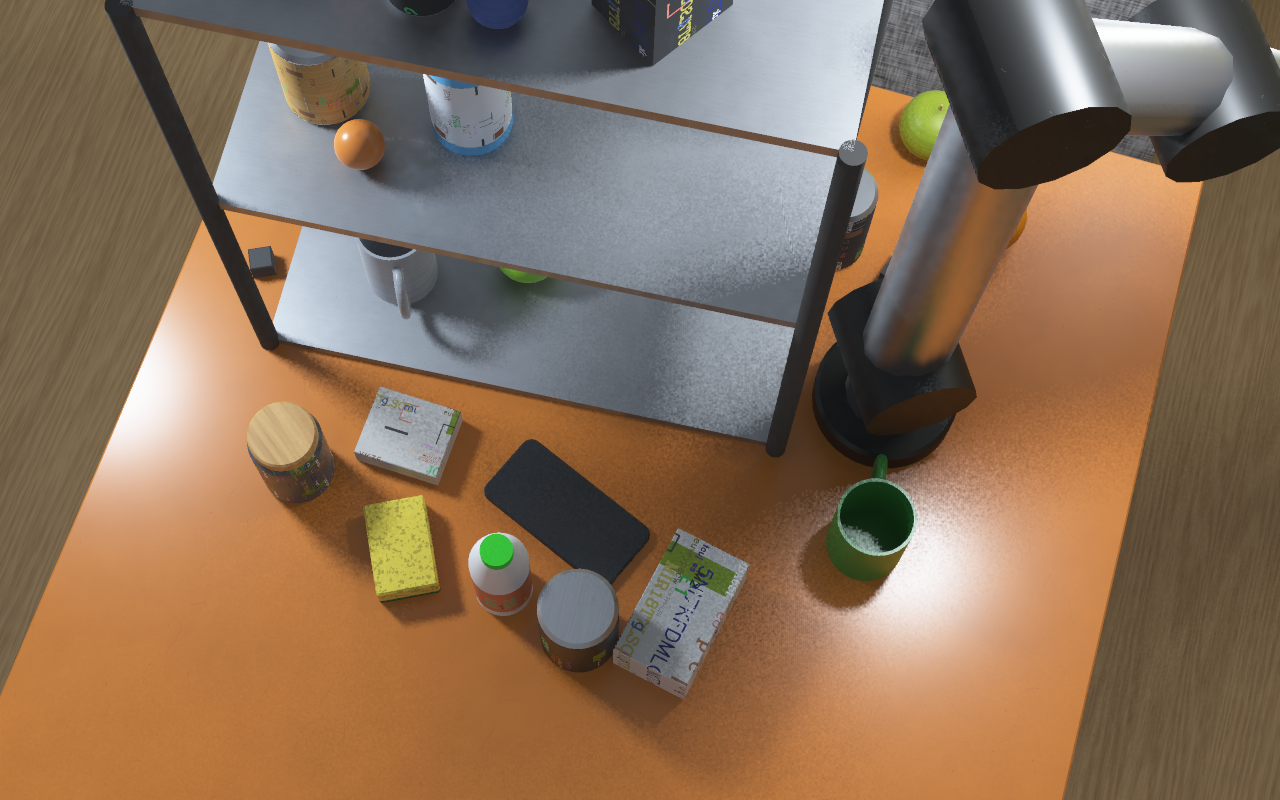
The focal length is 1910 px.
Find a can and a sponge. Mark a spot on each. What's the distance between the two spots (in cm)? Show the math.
Can: at (578, 620), depth ≈ 170.5 cm
Sponge: at (401, 549), depth ≈ 180.6 cm
Difference in the image plane ≈ 18.0 cm
Depth difference = 180.6 - 170.5 = 10.1 cm
Distance = √(difference in the image plane² + depth difference²) = √(18.0² + 10.1²) = 20.6 cm
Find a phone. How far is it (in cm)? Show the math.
Pixel: (566, 511)
Edge pixels: (504, 464), (629, 562)
Size in the image = √((629 - 504)² + (562 - 464)²) = 159 px
Physical size ≈ 15.6 cm
Depth = focal length × physical size / size in the image = 1910 × 15.6 / 159 = 187.4 cm
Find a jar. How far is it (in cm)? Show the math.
Pixel: (290, 452)
Edge pixels: (257, 468), (323, 435)
Size in the image = √((323 - 257)² + (468 - 435)²) = 74 px
Physical size ≈ 6.8 cm
Depth = focal length × physical size / size in the image = 1910 × 6.8 / 74 = 175.5 cm
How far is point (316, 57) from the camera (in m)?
1.531
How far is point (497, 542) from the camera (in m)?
1.701
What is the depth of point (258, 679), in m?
1.793
